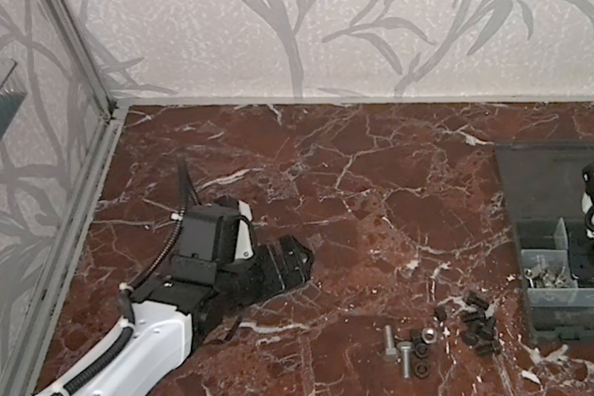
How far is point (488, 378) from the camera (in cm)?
88.9
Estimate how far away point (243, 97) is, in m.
1.277
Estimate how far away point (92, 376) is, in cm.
49.9
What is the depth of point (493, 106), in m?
1.235
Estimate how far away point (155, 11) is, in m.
1.114
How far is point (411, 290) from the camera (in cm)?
97.6
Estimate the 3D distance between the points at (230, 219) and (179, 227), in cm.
5.6
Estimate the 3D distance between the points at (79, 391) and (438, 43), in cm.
87.6
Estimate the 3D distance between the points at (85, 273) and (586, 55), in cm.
97.7
